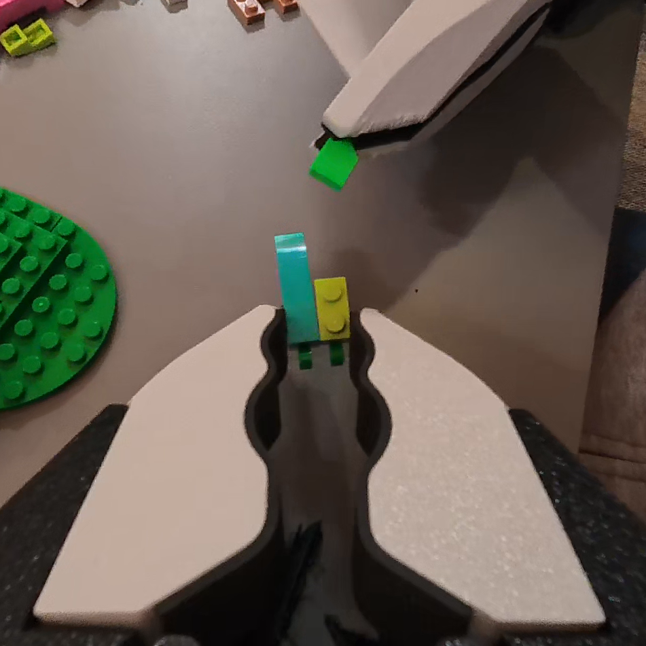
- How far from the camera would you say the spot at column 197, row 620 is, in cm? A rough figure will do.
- about 6 cm
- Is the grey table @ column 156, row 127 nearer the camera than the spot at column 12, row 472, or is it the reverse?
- the spot at column 12, row 472
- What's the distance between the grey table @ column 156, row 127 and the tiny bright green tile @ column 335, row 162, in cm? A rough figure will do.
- about 10 cm
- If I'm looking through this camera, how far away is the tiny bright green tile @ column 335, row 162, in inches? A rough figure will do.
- about 5 in
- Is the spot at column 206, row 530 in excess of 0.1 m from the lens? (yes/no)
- no
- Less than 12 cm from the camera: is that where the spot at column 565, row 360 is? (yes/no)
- no
